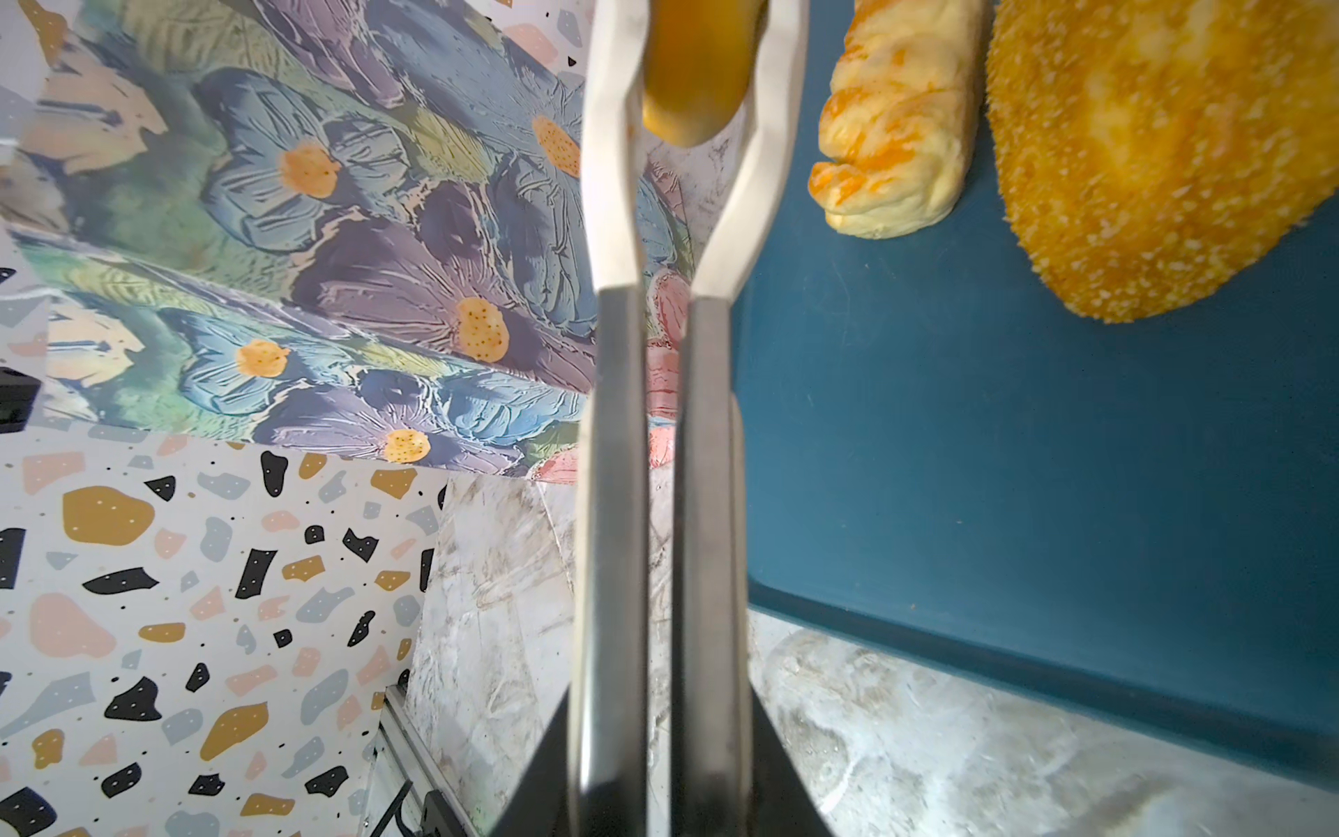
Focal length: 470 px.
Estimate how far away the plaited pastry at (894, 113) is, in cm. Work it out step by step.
Physical size: about 6.1 cm
Opposite edges: (826, 102), (976, 128)
Size in the image = sqrt((976 - 826)^2 + (128 - 102)^2) = 152 px
Distance from the camera = focal length * physical size / size in the image = 470 * 6.1 / 152 = 18.9 cm
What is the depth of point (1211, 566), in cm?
13.3
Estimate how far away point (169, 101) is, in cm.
13.8
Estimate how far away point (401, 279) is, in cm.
17.4
